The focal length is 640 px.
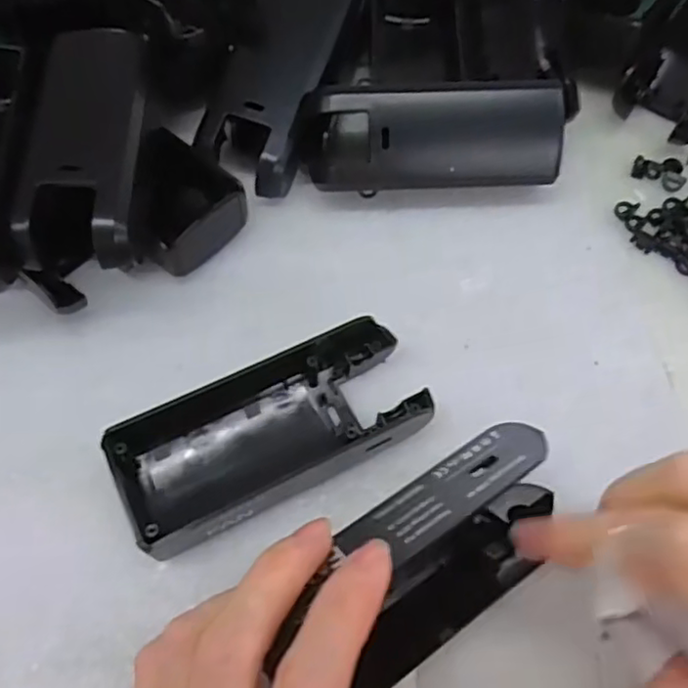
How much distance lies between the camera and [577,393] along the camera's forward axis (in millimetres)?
254

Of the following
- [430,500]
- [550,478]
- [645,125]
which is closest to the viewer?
[430,500]

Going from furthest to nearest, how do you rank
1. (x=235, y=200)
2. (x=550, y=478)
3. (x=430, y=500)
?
(x=235, y=200) > (x=550, y=478) > (x=430, y=500)

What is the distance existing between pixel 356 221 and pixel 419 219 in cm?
2.9

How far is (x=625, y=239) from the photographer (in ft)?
0.939

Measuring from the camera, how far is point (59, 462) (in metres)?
0.237

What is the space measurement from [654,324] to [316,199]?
156 millimetres

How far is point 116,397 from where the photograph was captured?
0.250m

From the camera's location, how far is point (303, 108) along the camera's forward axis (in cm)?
27.8

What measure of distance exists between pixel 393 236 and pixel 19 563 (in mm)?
193

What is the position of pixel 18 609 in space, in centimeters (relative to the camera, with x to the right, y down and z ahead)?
(-10.8, 8.8, 21.4)

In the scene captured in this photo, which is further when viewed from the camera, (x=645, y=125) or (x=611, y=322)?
(x=645, y=125)

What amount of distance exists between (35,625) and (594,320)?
0.237m

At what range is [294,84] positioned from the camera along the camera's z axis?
0.283 m

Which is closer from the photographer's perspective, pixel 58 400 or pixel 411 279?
pixel 58 400

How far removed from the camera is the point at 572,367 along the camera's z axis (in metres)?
0.259

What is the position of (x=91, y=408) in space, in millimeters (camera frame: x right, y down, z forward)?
(-97, 25, 247)

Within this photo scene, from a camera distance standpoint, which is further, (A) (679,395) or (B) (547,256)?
(B) (547,256)

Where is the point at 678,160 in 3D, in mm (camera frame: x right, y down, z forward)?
(160, -87, 307)

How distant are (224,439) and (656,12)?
28.8 cm

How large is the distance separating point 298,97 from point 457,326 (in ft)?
0.400

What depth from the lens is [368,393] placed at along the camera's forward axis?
0.821 ft

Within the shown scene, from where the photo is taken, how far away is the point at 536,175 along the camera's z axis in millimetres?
281
